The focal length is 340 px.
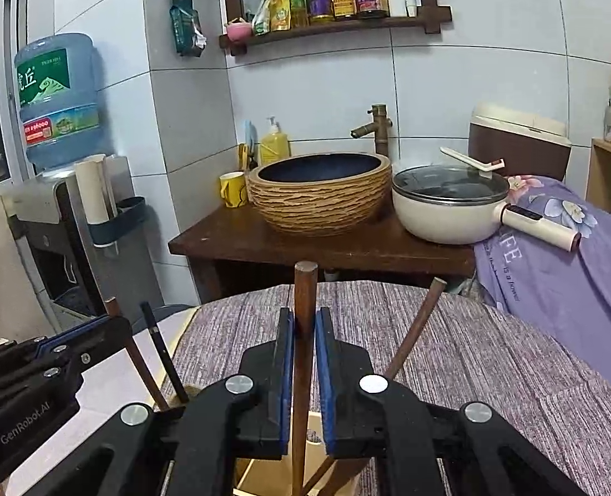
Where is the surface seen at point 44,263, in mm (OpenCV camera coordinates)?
(-854, 65, 879)

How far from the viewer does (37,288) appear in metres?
0.920

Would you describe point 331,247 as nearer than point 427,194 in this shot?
No

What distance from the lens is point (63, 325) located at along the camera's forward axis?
0.986m

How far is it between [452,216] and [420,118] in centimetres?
48.9

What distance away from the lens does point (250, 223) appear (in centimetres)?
97.5

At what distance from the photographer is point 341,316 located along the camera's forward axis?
54.2 cm

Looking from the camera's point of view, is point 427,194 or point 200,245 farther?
point 200,245

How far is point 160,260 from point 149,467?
1.099 metres

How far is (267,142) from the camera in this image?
44.08 inches

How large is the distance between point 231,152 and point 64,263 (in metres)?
0.695

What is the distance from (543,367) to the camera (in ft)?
1.181

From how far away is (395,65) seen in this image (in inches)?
36.73

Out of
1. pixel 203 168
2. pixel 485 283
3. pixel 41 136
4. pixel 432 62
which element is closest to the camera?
pixel 485 283

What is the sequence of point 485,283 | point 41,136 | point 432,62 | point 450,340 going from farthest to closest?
point 432,62 > point 41,136 > point 485,283 > point 450,340

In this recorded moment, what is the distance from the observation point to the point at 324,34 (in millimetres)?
955

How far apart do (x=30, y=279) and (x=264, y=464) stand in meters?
1.146

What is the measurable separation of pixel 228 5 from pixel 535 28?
1.047 m

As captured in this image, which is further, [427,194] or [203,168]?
[203,168]

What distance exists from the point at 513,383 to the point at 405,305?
9.03 inches

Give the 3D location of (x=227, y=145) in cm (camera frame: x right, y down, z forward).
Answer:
(-28.0, -36.4, 116.1)

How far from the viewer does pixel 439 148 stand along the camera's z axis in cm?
100.8

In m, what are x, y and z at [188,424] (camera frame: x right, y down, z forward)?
(-0.024, 0.038, 0.062)
